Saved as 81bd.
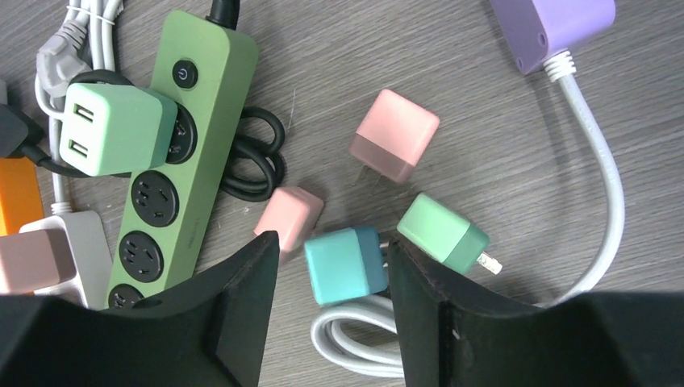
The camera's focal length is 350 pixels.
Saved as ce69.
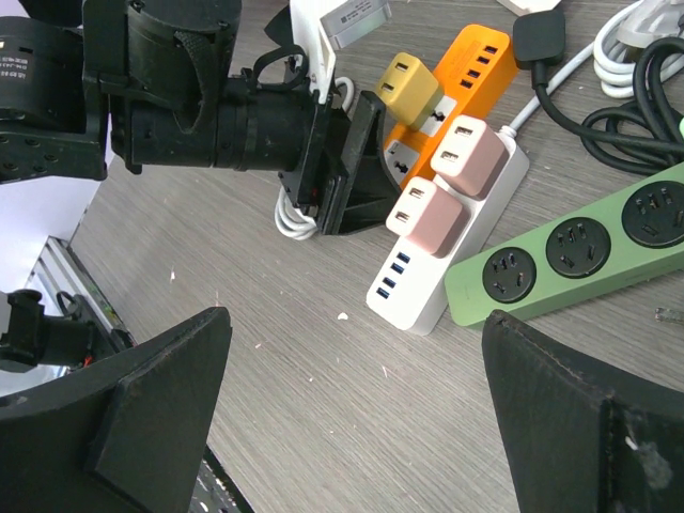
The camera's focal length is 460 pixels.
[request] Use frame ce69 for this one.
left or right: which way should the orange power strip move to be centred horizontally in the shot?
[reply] Left.
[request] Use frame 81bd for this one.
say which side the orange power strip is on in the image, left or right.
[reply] Left.
